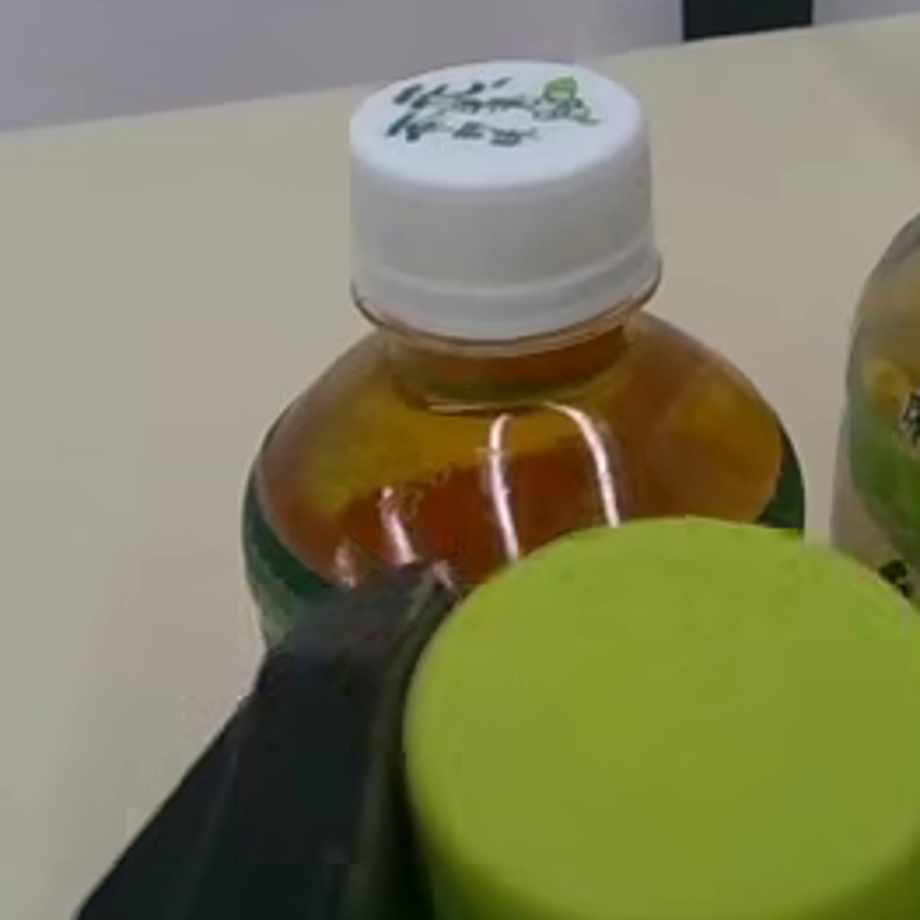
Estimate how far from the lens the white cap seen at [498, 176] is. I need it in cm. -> 11.7
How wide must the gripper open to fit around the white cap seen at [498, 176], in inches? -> 1.1
